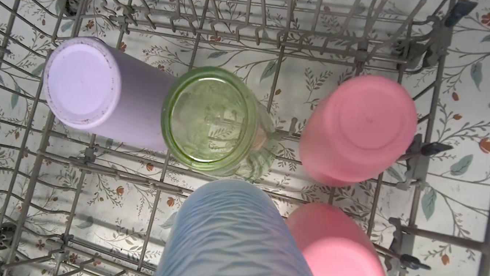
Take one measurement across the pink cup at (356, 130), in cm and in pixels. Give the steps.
Actual size ≈ 6.0 cm
Edge pixels: (327, 96), (387, 167)
Apparent size = √((387 − 327)² + (167 − 96)²) = 93 px
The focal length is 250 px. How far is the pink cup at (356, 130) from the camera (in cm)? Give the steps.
Distance = focal length × actual size ÷ apparent size = 250 × 6.0 ÷ 93 = 16.1 cm
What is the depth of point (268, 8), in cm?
34.5
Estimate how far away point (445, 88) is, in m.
0.30
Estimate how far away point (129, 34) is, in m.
0.38
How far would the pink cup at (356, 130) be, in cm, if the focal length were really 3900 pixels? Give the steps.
Distance = focal length × actual size ÷ apparent size = 3900 × 6.0 ÷ 93 = 251.6 cm
